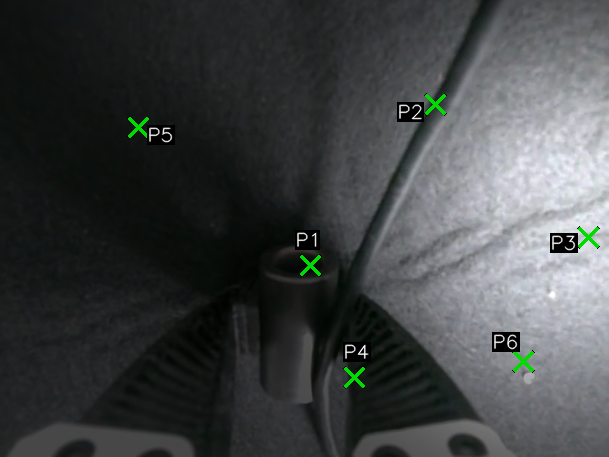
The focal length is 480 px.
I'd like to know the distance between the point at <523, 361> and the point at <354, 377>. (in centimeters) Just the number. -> 5.8
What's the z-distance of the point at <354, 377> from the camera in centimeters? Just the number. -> 9.6
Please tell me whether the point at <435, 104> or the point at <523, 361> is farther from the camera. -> point at <523, 361>
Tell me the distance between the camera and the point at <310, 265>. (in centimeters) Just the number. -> 11.3
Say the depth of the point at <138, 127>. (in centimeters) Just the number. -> 10.3
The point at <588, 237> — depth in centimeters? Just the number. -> 11.4
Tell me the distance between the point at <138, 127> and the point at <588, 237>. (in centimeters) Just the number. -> 10.5
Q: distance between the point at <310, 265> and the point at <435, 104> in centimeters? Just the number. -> 4.5
